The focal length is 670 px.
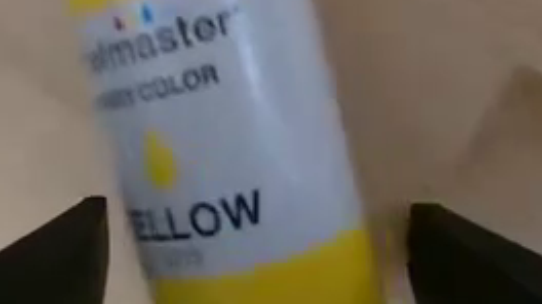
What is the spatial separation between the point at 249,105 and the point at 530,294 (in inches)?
1.48

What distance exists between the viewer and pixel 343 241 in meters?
0.086

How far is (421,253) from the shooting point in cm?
10.4

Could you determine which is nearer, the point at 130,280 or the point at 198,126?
the point at 198,126

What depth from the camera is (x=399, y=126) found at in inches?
4.12

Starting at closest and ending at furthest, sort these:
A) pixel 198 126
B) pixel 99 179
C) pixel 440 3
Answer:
pixel 198 126, pixel 440 3, pixel 99 179

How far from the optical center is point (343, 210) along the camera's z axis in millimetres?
86

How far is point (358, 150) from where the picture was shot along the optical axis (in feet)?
0.352

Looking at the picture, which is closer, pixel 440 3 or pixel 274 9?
pixel 274 9

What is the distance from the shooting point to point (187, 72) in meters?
0.076

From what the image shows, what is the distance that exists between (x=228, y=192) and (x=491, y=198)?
0.045 m

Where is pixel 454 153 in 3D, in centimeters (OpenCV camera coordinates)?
(2.7, 0.0, 10.3)

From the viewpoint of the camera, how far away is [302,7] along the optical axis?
0.270ft

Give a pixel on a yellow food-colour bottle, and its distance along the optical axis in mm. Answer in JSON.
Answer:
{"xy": [210, 107], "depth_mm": 78}

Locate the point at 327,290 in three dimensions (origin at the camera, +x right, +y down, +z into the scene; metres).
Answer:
(0.007, 0.017, 0.084)

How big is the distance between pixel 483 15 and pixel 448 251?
0.034 metres

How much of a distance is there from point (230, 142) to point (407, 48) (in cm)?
3.7

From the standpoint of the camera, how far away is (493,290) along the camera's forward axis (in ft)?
0.280
